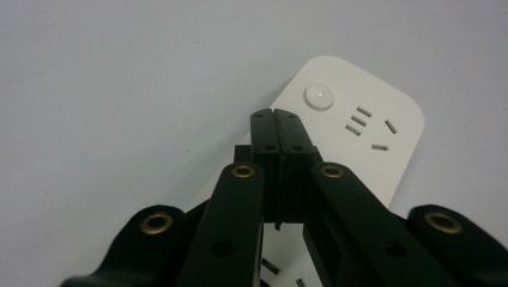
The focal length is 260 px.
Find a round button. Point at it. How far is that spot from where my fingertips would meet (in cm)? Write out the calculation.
Where the fingertips would meet: at (265, 132), depth ≈ 10.8 cm
Round button: at (320, 97), depth ≈ 12.8 cm
Forward = object depth − fingertip depth = 12.8 − 10.8 = 2.0 cm
Right of the fingertips ≈ 2.8 cm
Down from the fingertips ≈ -1.8 cm
Distance = √(forward² + right² + down²) = √(2.0² + 2.8² + (-1.8)²) = 3.9 cm
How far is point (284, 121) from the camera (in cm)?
10.1
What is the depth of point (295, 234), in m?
0.100
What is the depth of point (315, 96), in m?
0.128
